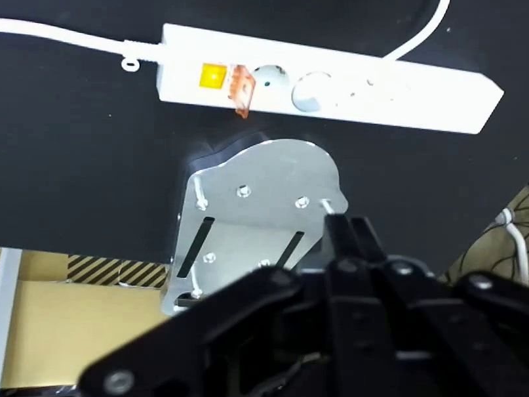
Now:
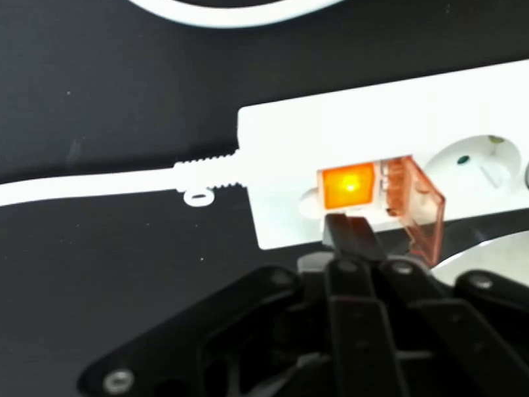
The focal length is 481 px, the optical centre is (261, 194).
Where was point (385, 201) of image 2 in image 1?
[228, 90]
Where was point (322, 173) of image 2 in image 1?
[203, 64]
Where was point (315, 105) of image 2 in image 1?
[204, 34]
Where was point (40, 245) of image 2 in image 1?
[10, 73]
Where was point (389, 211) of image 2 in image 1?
[229, 97]
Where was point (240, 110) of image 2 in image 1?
[165, 24]
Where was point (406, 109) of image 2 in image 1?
[246, 47]
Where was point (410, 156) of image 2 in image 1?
[244, 66]
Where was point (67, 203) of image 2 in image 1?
[42, 48]
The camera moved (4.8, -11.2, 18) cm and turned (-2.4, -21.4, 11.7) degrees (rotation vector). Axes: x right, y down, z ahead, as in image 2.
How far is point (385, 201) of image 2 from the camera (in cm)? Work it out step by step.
Same point in image 1: (228, 90)
Lens distortion: small
Without the rotation = (228, 90) rotated by (2.4, 21.4, -11.7) degrees = (387, 55)
Parallax in y = 55 - 201 = -146 px
Pixels from centre = 55 - 194 = -139 px
Depth = (focal length * move down - pixels from centre * move ahead) / parallax = (481 * (-11.2) - (-139) * 18) / (-146) = (-5387.2 - (-2502)) / (-146) = -2885.2 / (-146) = 19.8 cm
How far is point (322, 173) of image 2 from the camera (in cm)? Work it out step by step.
Same point in image 1: (203, 64)
Lens distortion: small
Without the rotation = (203, 64) rotated by (2.4, 21.4, -11.7) degrees = (356, 36)
Parallax in y = 36 - 173 = -137 px
Pixels from centre = 36 - 194 = -158 px
Depth = (focal length * move down - pixels from centre * move ahead) / parallax = (481 * (-11.2) - (-158) * 18) / (-137) = (-5387.2 - (-2844)) / (-137) = -2543.2 / (-137) = 18.6 cm
